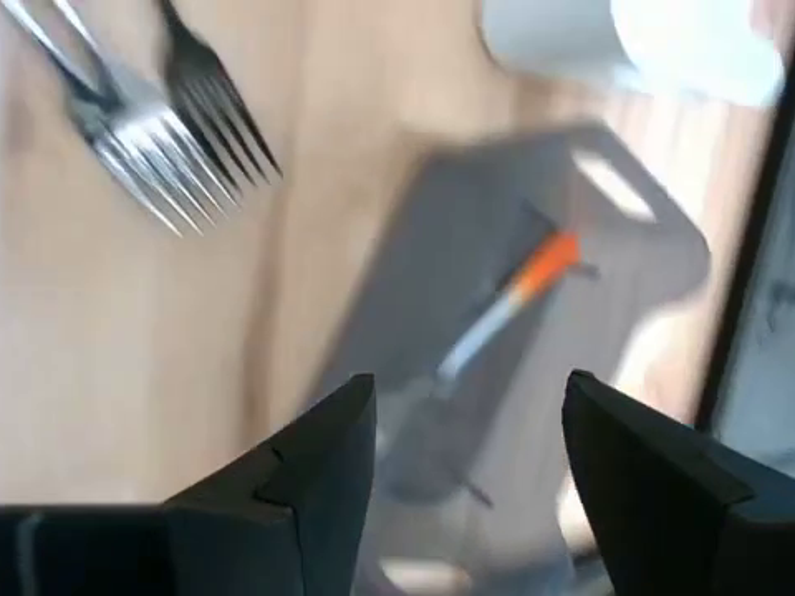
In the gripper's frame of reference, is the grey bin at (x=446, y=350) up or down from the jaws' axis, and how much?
Down by 6.9 centimeters.
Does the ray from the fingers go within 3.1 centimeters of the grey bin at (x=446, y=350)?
No.
